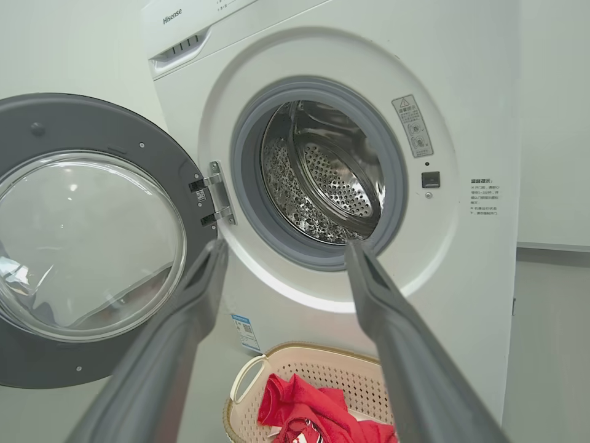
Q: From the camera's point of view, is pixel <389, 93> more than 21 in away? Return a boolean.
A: False
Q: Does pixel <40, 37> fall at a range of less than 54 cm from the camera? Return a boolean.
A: False
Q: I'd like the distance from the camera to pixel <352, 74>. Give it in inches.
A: 15.7 in
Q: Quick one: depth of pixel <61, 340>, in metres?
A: 0.384 m
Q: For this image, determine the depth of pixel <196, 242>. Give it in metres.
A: 0.544 m
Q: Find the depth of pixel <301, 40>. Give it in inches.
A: 16.2 in
